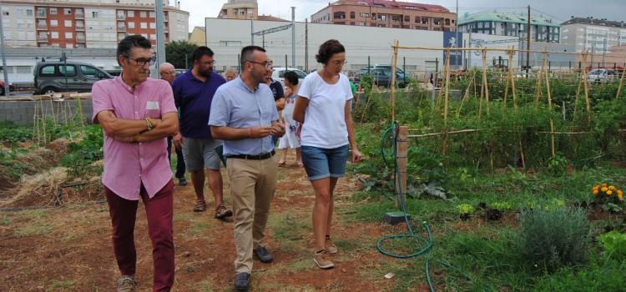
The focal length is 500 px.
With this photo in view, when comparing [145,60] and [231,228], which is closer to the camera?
[145,60]

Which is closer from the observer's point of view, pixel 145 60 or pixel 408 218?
pixel 145 60

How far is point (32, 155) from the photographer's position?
820 cm

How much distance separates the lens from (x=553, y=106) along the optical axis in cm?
818

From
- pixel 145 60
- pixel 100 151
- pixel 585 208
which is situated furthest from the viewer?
pixel 100 151

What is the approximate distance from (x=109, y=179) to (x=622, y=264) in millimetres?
3290

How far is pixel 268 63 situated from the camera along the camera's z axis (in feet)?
12.2

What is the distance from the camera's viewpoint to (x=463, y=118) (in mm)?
7387

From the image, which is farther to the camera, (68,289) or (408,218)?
(408,218)

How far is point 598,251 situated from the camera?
145 inches

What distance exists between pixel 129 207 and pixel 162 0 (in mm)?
6011

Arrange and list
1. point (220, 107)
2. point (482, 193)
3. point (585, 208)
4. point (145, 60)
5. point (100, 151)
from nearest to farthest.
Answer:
1. point (145, 60)
2. point (220, 107)
3. point (585, 208)
4. point (482, 193)
5. point (100, 151)

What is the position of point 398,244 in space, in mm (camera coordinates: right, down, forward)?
(724, 830, 4227)

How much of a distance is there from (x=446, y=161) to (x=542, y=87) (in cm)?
717

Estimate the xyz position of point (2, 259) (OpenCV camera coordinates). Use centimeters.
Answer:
(-250, 92, 402)

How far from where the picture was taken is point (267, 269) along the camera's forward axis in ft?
12.4

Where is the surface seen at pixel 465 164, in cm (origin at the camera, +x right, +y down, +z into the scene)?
(205, 25, 671)

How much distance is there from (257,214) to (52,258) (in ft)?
5.73

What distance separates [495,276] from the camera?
3414mm

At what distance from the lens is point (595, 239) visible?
388 centimetres

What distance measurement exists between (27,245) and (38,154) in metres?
4.62

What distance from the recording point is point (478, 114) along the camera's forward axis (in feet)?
23.7

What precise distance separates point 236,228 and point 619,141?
658 centimetres
